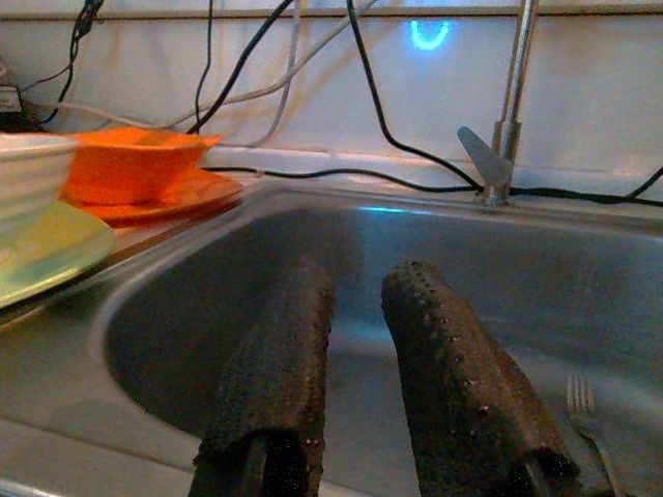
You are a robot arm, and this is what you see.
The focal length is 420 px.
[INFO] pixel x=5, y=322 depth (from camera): 19.0 cm
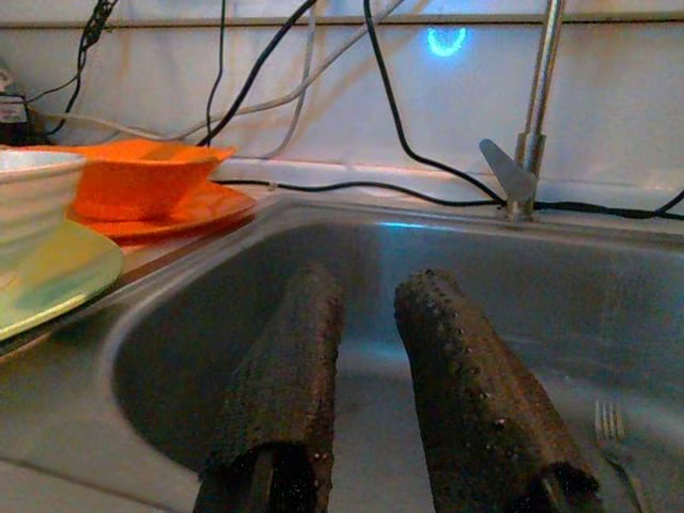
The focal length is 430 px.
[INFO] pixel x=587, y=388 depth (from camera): 43.2 cm
